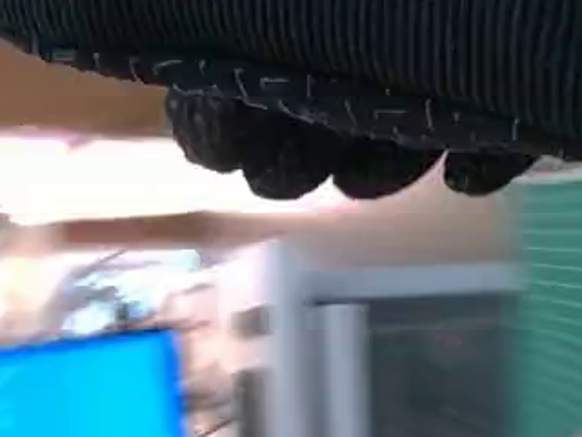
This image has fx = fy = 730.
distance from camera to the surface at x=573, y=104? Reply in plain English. Its depth is about 0.060 m.
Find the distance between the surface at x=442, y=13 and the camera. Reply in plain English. It's 0.062 m away.
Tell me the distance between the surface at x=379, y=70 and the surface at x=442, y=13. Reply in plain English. roughly 0.007 m
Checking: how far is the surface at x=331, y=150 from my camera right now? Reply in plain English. About 0.115 m.
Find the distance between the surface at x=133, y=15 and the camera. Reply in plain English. Close to 0.072 m.
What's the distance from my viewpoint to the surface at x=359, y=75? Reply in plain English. Somewhere near 0.068 m.
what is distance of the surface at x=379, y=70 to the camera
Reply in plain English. It's 0.066 m away.
